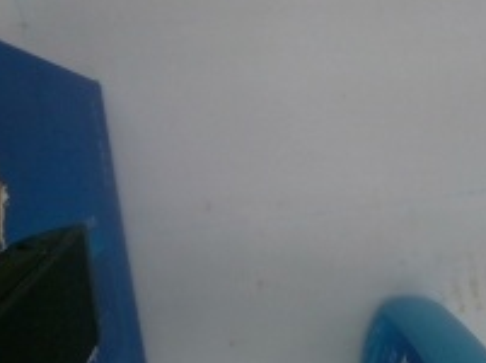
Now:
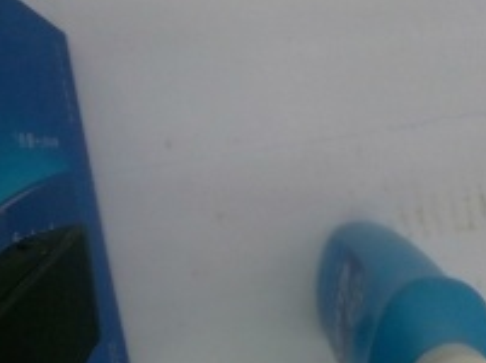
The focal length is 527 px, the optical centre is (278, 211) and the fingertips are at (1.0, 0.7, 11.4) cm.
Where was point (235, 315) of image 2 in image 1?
out of view
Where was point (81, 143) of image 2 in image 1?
[114, 206]
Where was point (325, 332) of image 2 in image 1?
out of view
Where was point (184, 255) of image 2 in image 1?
[221, 323]
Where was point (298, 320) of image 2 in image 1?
out of view
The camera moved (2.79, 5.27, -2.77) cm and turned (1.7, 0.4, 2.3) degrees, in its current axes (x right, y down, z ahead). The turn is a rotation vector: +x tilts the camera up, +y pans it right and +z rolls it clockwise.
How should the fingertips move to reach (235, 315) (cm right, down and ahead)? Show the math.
Same point in image 1: out of view, so can't triangulate
Depth: about 36.6 cm
Right of the camera = (x - centre x) * depth / focal length = (235 - 278) * 36.6 / 527 = -3.0 cm
Down from the camera = (y - centre y) * depth / focal length = (315 - 211) * 36.6 / 527 = 7.2 cm
From the fingertips = (right, down, depth) - fingertips = (-3.0, 7.2, 36.6) - (1.0, 0.7, 11.4) = (-4.0, 6.5, 25.2) cm
Would closing now pinch that exact spot? no
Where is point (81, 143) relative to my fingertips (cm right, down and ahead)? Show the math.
Same point in image 1: (114, 206)
Lens distortion: small
With the camera's turn undone = (114, 206) rotated by (-1.7, -0.4, -2.3) degrees = (110, 228)
Shift in y = 228 - 143 = 85 px
Pixels from centre = 228 - 211 = 17 px
Depth = (focal length * move down - pixels from centre * move ahead) / shift = (527 * 5.27 - 17 * (-2.77)) / 85 = (2777.29 - (-47.09)) / 85 = 2824.38 / 85 = 33.2 cm
Right of the camera = (x - centre x) * depth / focal length = (81 - 278) * 33.2 / 527 = -12.4 cm
Down from the camera = (y - centre y) * depth / focal length = (143 - 211) * 33.2 / 527 = -4.3 cm
From the fingertips = (right, down, depth) - fingertips = (-12.4, -4.3, 33.2) - (1.0, 0.7, 11.4) = (-13.4, -5.0, 21.8) cm
Would closing now pinch that exact spot? no
